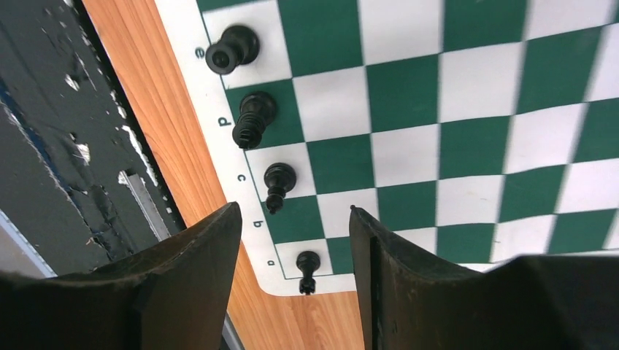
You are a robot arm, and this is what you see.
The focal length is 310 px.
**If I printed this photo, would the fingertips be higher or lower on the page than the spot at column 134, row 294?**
Higher.

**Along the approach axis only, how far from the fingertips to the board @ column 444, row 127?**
Approx. 4.7cm.

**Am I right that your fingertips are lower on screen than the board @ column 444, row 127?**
Yes.

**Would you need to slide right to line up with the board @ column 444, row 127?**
Yes.

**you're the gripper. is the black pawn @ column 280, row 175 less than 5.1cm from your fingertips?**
Yes.

